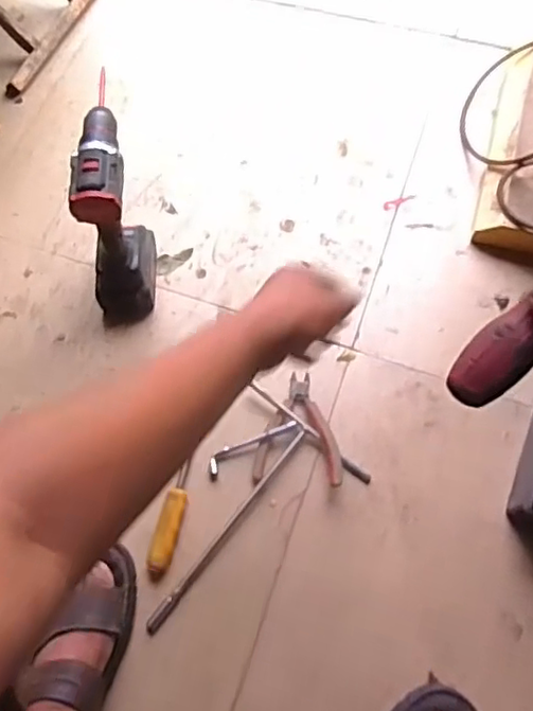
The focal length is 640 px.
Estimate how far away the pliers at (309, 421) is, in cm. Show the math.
Edge pixels: (255, 381), (340, 486)
Actual span across the view ≈ 16.7 cm
Span in pixels = √((340 - 255)² + (486 - 381)²) = 135 px
Depth = focal length · actual span / span in pixels = 640 · 16.7 / 135 = 79.2 cm
